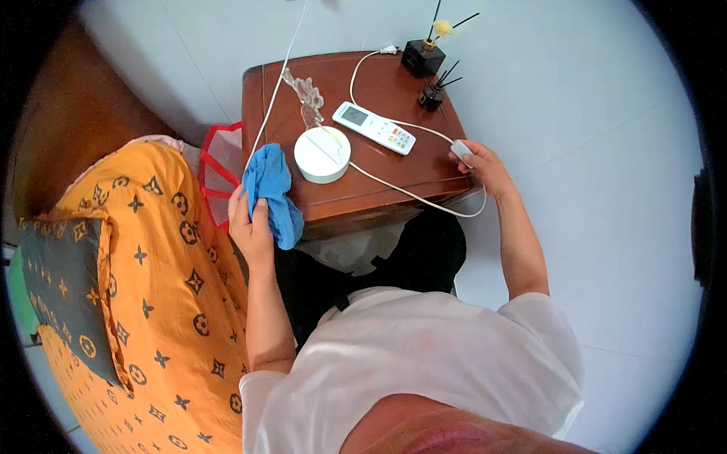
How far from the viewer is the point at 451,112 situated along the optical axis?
0.466 meters

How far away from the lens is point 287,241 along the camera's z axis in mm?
336

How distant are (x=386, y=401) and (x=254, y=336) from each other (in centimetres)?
25.8

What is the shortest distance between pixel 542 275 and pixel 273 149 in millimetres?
509

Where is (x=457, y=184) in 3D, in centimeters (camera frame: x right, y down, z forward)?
(22.4, -9.6, 47.0)

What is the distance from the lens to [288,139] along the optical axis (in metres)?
0.403

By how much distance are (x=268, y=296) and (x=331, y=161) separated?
9.50 inches

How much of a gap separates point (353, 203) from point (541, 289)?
380mm

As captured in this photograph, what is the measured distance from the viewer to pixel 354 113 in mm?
418

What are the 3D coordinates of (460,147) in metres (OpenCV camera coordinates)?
(0.200, -0.154, 0.392)

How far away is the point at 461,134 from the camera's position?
0.458 m

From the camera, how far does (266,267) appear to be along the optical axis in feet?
1.048

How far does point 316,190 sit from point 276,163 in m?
0.101

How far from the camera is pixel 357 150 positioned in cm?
42.8

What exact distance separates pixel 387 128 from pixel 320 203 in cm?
19.3

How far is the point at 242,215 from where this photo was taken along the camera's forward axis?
30.9 cm

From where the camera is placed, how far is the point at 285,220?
33.7 centimetres

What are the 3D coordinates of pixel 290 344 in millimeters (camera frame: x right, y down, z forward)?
(-120, 218, 382)
